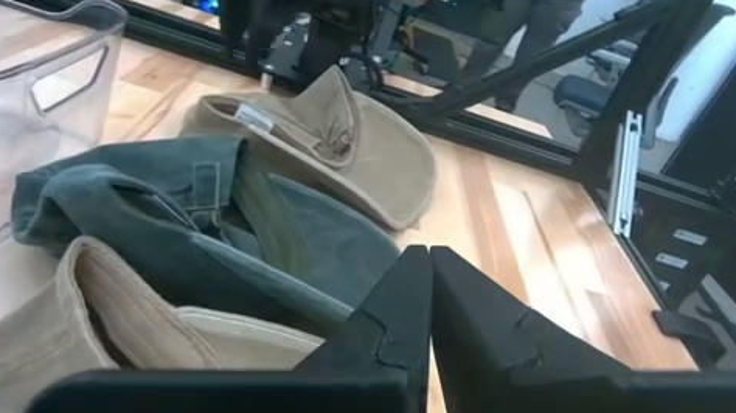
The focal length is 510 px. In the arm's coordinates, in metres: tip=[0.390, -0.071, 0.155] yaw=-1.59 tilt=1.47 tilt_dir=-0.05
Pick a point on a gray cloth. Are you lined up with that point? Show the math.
Gray cloth: pixel (159, 207)
Where the gripper would land if it went straight down: below the image
Error right in the image ~ -0.093 m
Error up in the image ~ 0.097 m
Image right, in the arm's axes = (cos(yaw), sin(yaw)) = (cos(-1.59), sin(-1.59)) = (-0.019, -1.000)
Image up, in the arm's axes = (-sin(yaw), cos(yaw)) = (1.000, -0.019)
Move = error right * image right + error up * image up = -0.093 * (-0.019, -1.000) + 0.097 * (1.000, -0.019) = (0.099, 0.091) m
New position = tip + move = (0.390, -0.071) + (0.099, 0.091) = (0.489, 0.020) m
Distance to move = sqrt(0.099**2 + 0.091**2) = 0.134 m
Lined up (within 0.02 m)? 0.134 >= 0.02, so no
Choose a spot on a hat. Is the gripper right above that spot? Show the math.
Hat: pixel (328, 137)
Where the gripper would land if it went straight down: below the image
Error right in the image ~ -0.037 m
Error up in the image ~ 0.394 m
Image right, in the arm's axes = (cos(yaw), sin(yaw)) = (cos(-1.59), sin(-1.59)) = (-0.019, -1.000)
Image up, in the arm's axes = (-sin(yaw), cos(yaw)) = (1.000, -0.019)
Move = error right * image right + error up * image up = -0.037 * (-0.019, -1.000) + 0.394 * (1.000, -0.019) = (0.395, 0.030) m
New position = tip + move = (0.390, -0.071) + (0.395, 0.030) = (0.785, -0.041) m
Distance to move = sqrt(0.395**2 + 0.030**2) = 0.396 m
Lined up (within 0.02 m)? 0.396 >= 0.02, so no
